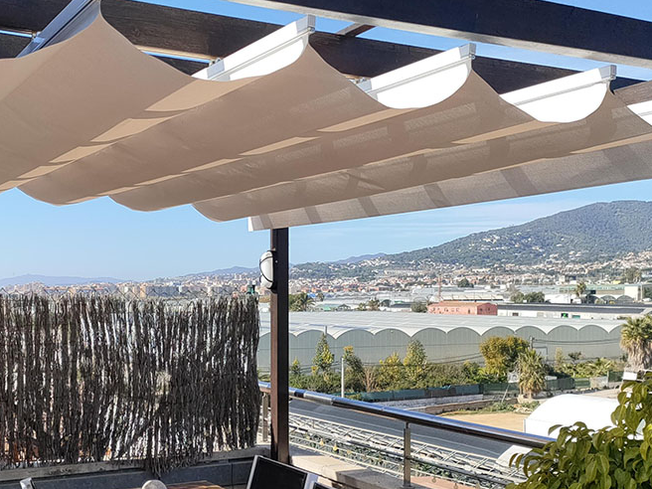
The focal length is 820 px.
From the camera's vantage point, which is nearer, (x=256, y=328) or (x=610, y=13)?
(x=610, y=13)

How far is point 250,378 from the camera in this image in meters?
6.42

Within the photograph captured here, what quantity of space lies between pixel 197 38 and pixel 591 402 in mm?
17211

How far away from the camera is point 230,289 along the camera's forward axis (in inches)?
257

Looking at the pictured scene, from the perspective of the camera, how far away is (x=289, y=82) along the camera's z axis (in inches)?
104

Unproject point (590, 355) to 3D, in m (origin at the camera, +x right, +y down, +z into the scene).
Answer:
(15.31, 6.55, 49.77)

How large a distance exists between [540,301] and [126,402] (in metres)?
41.8

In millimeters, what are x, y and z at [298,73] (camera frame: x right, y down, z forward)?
(-88, -516, 2535)

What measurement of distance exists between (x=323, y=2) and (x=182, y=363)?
13.2 ft

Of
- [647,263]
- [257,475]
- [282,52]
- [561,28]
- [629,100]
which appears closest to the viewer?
[282,52]

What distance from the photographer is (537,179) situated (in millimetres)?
4658

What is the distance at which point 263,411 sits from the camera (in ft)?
21.2

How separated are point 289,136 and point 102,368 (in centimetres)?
304

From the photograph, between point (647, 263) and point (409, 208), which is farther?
point (647, 263)

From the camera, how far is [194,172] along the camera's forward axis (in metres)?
4.46

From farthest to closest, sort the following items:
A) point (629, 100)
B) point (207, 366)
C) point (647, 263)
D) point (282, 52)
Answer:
point (647, 263) → point (207, 366) → point (629, 100) → point (282, 52)

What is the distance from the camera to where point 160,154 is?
150 inches

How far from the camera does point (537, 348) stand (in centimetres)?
4923

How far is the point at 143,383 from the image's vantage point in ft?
19.3

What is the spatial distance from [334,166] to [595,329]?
155ft

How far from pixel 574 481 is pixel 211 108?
1748 millimetres

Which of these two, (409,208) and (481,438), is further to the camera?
(409,208)

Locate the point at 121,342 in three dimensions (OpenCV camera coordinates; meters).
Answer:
(-1.49, 0.71, 5.82)
